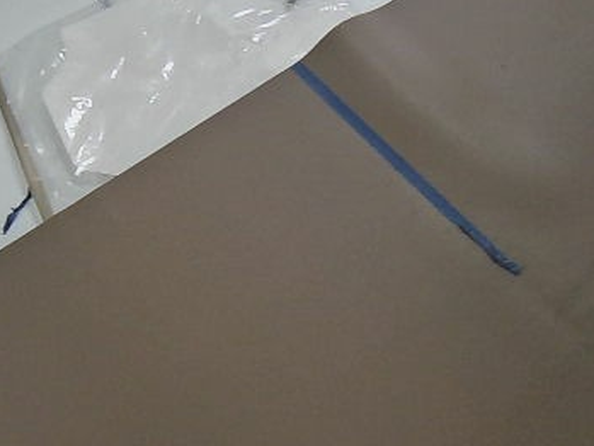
Determine whether the spot at pixel (7,51) is located at a distance greater than 200 centimetres from the camera. no
Determine whether the spot at pixel (203,89) is located at a distance greater than 200 centimetres from the camera. no
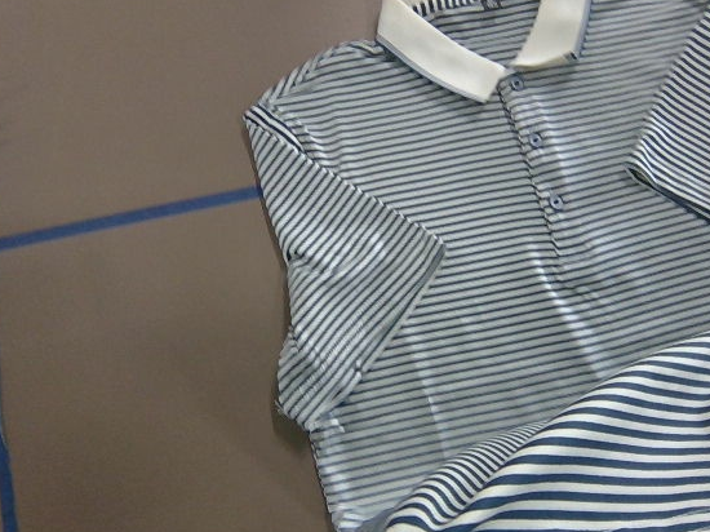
Determine whether the spot at pixel (680,198) is located at a distance greater than 100 centimetres from the camera. no
Determine whether the spot at pixel (131,22) is located at a distance greater than 30 centimetres from the camera. yes
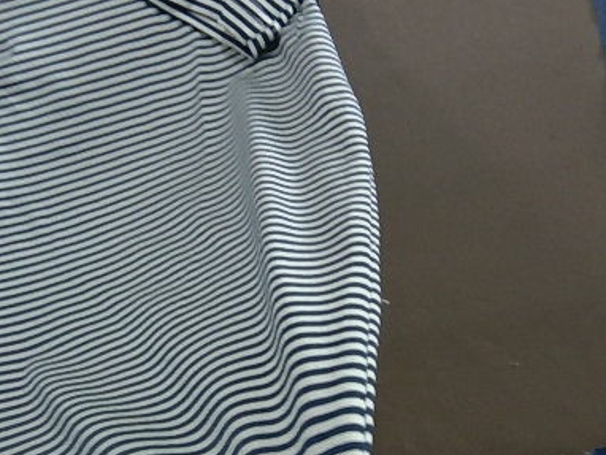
Determine whether the spot at pixel (183,121) is located at a distance greater than 90 centimetres from the camera. no
Determine whether the spot at pixel (237,238) is located at a distance greater than 20 centimetres from the camera. yes
